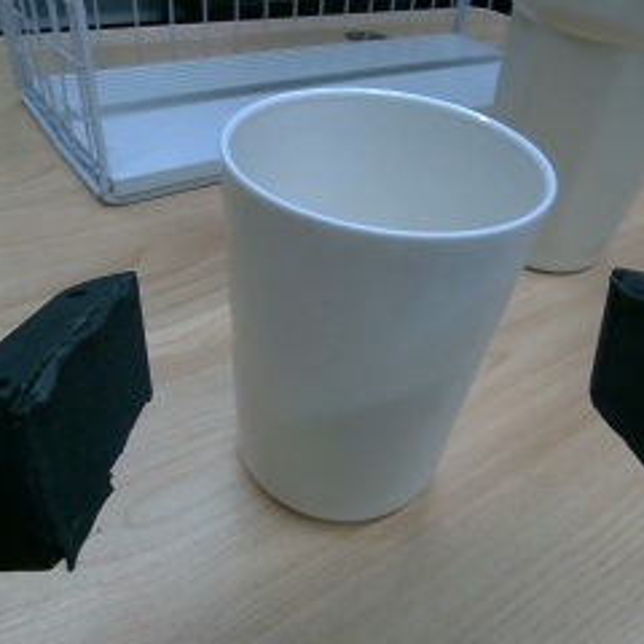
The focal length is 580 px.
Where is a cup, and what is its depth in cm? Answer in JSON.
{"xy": [390, 191], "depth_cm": 16.7}
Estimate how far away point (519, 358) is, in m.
0.240
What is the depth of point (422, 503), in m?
0.183
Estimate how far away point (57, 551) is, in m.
0.071
